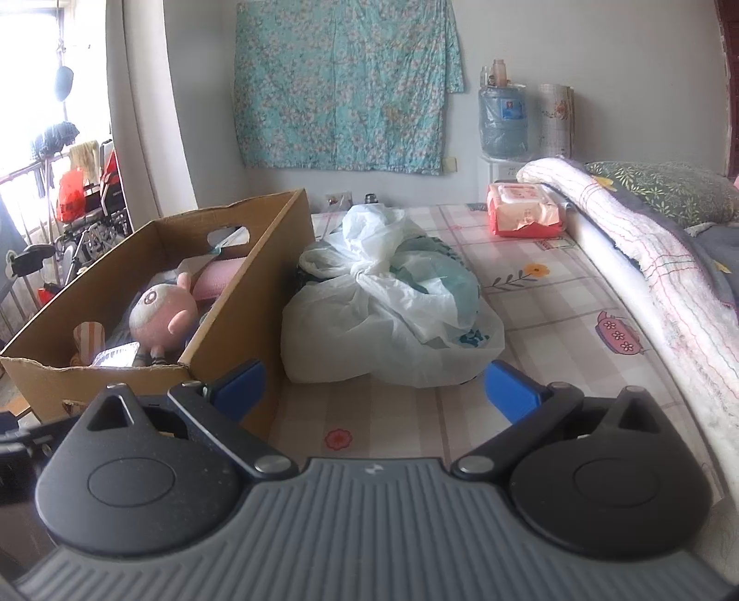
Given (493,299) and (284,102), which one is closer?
(493,299)

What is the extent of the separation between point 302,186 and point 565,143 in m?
1.641

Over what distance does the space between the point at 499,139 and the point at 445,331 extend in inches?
66.00

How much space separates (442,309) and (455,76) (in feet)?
6.209

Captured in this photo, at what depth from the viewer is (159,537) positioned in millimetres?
34

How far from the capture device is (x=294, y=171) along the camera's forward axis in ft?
7.022

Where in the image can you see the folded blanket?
(647, 241)

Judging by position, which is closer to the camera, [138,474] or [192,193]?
[138,474]

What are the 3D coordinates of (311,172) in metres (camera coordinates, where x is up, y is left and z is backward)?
(0.721, 0.424, -2.129)

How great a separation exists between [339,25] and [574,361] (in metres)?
2.150

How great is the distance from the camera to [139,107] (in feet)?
4.643

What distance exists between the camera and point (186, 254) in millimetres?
554

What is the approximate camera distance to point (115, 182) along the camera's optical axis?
1.599 metres

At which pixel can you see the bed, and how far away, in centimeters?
(554, 305), 36.9 centimeters

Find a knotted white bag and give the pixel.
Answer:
(384, 315)

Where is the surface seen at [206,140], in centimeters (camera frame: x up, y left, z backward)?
(83.7, 98.9, -172.2)

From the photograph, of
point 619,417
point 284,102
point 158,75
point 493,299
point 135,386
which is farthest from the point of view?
point 284,102

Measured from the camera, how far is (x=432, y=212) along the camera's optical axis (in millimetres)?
703

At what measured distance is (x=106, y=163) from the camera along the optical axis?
1561mm

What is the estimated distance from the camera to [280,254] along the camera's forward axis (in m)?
0.355

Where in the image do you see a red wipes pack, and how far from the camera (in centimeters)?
(524, 213), 51.9 centimeters
